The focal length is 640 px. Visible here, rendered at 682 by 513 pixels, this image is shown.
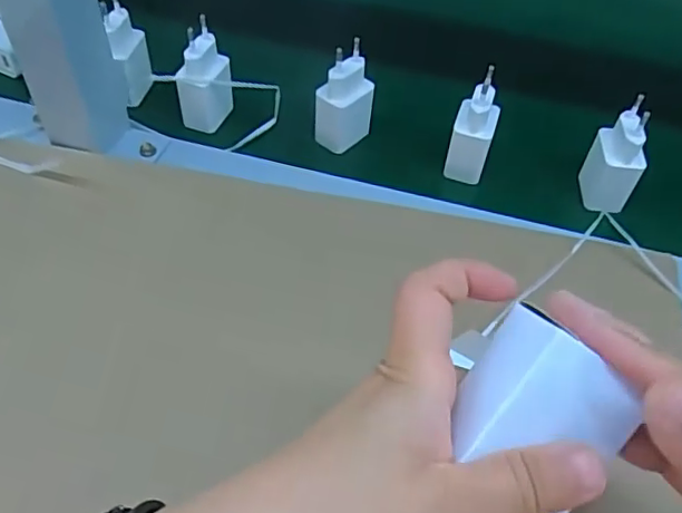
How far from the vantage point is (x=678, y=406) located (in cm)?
16.9

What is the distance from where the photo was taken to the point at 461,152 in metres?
0.464

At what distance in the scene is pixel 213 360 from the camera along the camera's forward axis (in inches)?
17.55

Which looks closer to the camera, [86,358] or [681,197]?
[86,358]

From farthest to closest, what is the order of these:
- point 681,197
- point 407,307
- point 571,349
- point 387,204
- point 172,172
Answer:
point 681,197, point 387,204, point 172,172, point 407,307, point 571,349

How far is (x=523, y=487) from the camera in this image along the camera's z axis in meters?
0.181

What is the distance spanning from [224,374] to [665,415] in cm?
32.9

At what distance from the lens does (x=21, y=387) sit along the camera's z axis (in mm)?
353

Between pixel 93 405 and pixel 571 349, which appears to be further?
pixel 93 405

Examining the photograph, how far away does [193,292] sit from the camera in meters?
0.444

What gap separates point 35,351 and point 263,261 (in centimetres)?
17.1

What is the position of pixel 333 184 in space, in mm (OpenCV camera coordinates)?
(-6, -56, 501)

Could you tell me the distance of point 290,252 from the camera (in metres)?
0.487

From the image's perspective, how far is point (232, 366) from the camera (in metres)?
0.454

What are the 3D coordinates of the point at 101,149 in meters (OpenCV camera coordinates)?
(-0.162, -0.072, 0.433)

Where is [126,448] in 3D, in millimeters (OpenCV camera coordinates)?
(-133, 119, 396)

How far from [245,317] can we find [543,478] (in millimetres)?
310

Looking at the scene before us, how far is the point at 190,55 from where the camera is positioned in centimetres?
44.8

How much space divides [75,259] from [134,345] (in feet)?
0.214

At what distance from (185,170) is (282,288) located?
0.366 ft

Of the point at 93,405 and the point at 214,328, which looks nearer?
the point at 93,405

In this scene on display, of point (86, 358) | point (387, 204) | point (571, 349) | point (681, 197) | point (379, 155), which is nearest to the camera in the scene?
point (571, 349)

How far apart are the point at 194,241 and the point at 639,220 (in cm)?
56.8
